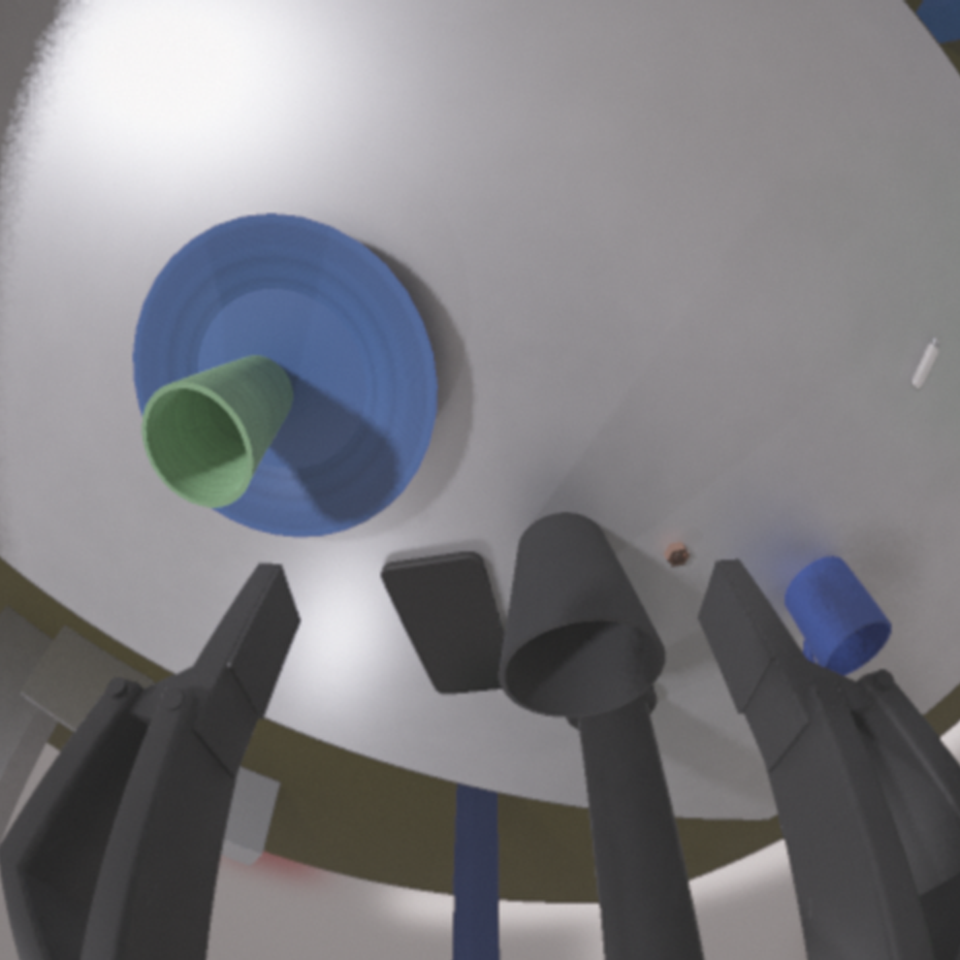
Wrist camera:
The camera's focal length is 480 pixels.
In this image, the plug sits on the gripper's right.
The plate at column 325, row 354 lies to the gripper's left.
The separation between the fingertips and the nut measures 10.3 inches.
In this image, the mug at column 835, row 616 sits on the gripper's right.
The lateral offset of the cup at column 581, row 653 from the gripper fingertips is 2.0 inches to the right.
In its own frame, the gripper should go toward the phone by 1.6 inches to the left and 7.3 inches down.
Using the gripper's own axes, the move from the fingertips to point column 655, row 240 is 3.4 inches to the right, 3.2 inches up and 7.1 inches forward.
